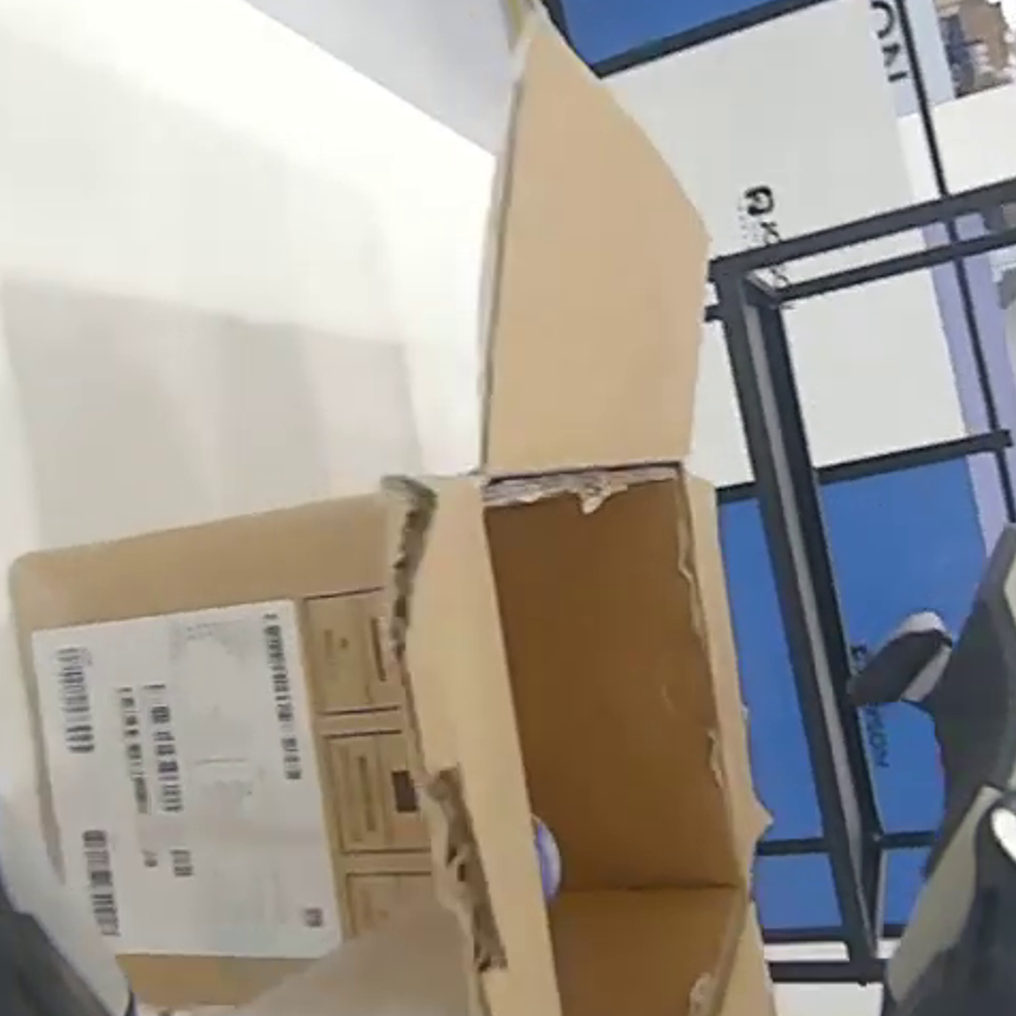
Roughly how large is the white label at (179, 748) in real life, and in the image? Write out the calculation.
True span ≈ 9.9 cm
Endpoints: (161, 618), (210, 954)
Span in the image = √((210 - 161)² + (954 - 618)²) = 340 px
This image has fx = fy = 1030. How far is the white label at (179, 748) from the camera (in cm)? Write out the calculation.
Distance = focal length × true span / span in the image = 1030 × 9.9 / 340 = 30.0 cm
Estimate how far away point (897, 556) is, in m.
3.093
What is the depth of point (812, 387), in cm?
313.2
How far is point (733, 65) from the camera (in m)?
3.122
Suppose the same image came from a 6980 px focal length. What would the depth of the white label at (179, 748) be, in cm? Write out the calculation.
Distance = focal length × true span / span in the image = 6980 × 9.9 / 340 = 203.2 cm
